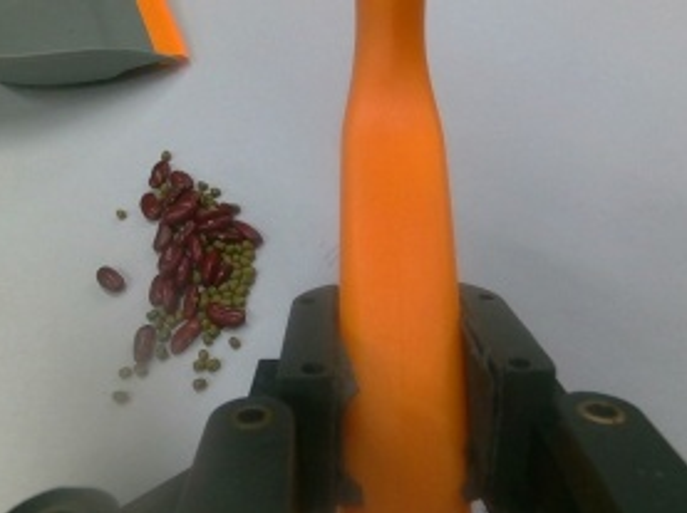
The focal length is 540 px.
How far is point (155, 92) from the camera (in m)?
0.29
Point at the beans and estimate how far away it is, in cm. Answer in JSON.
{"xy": [192, 266], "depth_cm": 22.4}
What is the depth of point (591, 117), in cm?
23.9
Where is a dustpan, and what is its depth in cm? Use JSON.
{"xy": [31, 38], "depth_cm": 33.0}
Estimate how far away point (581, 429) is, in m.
0.07
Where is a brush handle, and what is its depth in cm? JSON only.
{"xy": [395, 187], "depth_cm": 9.9}
